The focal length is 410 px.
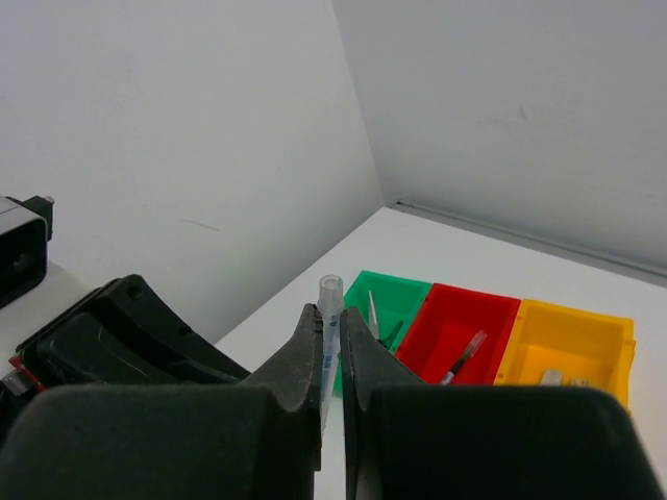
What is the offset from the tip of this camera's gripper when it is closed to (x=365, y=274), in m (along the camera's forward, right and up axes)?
(0.500, 0.044, -0.011)

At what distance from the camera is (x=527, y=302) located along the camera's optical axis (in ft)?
1.683

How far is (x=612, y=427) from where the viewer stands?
0.032m

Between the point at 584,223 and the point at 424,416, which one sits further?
the point at 584,223

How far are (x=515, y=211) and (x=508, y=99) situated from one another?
0.714ft

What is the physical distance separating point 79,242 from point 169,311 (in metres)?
0.530

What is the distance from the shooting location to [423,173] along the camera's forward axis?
90.3 centimetres

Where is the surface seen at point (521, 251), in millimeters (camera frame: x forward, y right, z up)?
(706, 316, 2)

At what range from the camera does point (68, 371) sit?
0.167 metres

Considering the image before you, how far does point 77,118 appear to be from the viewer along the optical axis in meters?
0.586

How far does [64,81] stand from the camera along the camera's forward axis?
56.3 cm

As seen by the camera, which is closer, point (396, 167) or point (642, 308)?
point (642, 308)

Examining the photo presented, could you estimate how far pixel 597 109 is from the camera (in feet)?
1.871

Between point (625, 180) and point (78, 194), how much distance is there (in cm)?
81.8

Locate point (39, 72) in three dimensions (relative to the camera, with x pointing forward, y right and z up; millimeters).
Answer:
(543, -401, 242)

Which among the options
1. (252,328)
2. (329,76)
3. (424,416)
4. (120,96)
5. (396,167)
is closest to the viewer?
(424,416)

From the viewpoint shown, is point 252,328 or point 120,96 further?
point 252,328

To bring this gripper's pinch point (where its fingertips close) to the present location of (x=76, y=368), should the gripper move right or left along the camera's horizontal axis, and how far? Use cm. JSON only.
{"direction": "left", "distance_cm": 10.5}

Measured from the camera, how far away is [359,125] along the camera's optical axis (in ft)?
3.070

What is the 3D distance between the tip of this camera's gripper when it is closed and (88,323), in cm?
11.4

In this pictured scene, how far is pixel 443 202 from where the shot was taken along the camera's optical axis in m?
0.909

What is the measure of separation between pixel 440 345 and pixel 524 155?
35.9cm

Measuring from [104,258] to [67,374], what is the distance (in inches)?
22.38

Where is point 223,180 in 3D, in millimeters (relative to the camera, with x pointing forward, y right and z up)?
(762, -214, 134)

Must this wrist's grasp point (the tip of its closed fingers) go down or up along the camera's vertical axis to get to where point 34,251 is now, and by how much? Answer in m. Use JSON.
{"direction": "up", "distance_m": 0.024}

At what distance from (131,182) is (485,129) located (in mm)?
607

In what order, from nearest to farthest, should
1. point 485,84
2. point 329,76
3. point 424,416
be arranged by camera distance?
point 424,416, point 485,84, point 329,76
